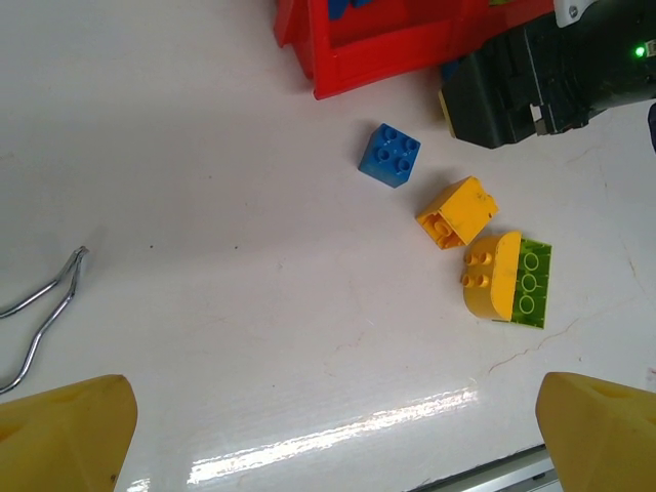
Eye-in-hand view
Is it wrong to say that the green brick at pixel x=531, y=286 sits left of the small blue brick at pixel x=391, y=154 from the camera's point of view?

Yes

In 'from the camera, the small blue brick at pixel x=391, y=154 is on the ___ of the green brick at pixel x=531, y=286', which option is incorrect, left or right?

Right

